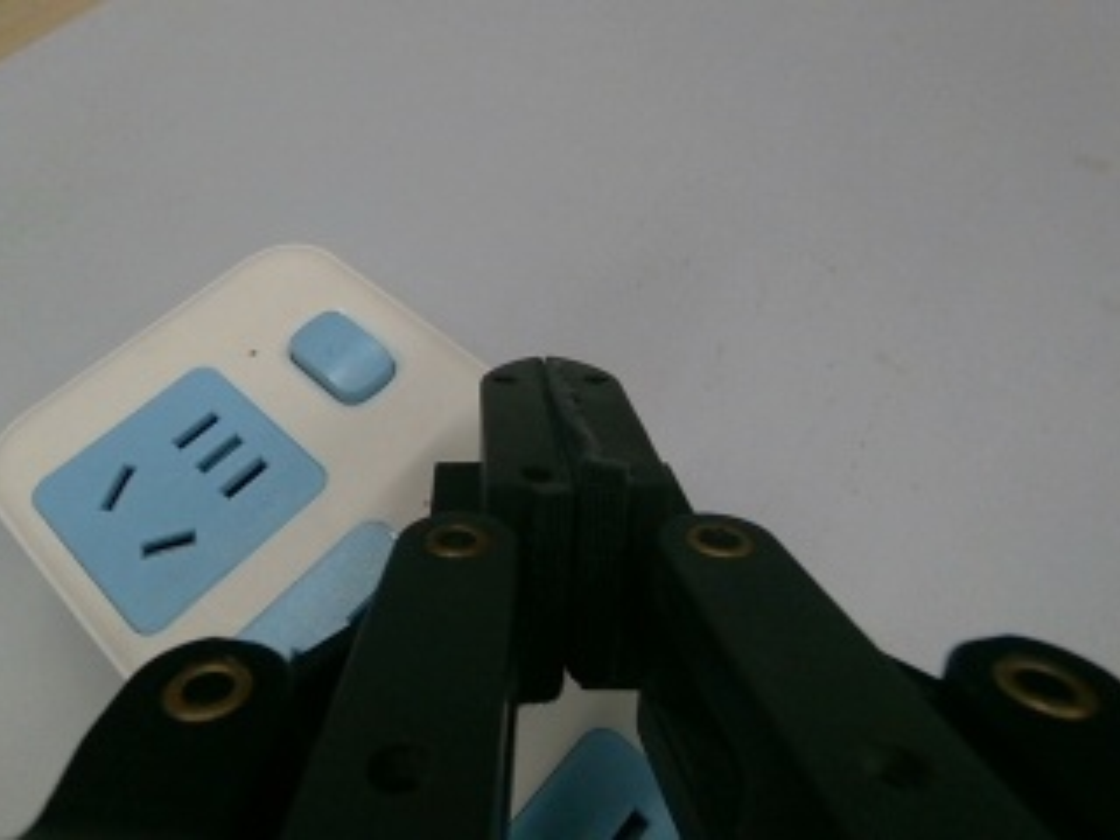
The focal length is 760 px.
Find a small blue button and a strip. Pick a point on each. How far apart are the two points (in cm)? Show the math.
Small blue button: at (341, 355), depth ≈ 12.5 cm
Strip: at (183, 453), depth ≈ 11.8 cm
Difference across the image ≈ 2.8 cm
Depth difference = 12.5 - 11.8 = 0.7 cm
Straight-line distance = √(difference across the image² + depth difference²) = √(2.8² + 0.7²) = 2.9 cm
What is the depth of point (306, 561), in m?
0.108
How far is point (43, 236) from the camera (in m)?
0.185
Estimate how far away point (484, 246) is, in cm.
17.4
